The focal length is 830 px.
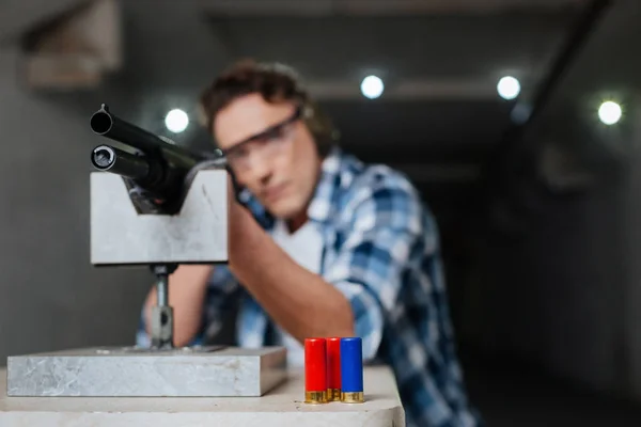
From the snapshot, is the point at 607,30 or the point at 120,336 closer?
the point at 120,336

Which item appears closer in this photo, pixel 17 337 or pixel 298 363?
pixel 298 363

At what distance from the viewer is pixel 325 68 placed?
13.1ft

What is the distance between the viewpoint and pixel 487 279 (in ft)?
34.3

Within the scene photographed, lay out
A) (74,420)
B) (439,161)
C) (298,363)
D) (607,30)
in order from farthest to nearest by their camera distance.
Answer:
(439,161) > (607,30) > (298,363) > (74,420)

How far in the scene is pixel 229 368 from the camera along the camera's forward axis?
0.82m

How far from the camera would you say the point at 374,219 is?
1.42 meters

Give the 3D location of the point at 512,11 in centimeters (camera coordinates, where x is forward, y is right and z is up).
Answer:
(322, 74, 78)

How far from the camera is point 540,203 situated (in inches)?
265

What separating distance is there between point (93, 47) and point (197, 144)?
1.18 meters

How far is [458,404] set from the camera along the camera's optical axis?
5.22ft

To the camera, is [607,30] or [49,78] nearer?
[49,78]

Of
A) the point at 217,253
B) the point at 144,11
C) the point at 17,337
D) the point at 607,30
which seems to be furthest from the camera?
the point at 607,30

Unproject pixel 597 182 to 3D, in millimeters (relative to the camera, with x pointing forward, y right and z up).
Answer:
(5590, 1866, 212)

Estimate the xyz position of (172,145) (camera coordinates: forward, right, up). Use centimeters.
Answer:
(95, -17, 8)

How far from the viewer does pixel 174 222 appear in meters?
0.94

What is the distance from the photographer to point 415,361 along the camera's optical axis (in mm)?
1521

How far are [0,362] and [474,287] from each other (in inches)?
394

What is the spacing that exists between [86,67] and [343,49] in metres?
1.39

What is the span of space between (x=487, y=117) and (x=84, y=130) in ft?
11.2

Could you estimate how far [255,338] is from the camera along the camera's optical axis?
5.10ft

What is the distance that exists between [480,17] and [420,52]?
0.42m

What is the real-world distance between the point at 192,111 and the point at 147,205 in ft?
2.87
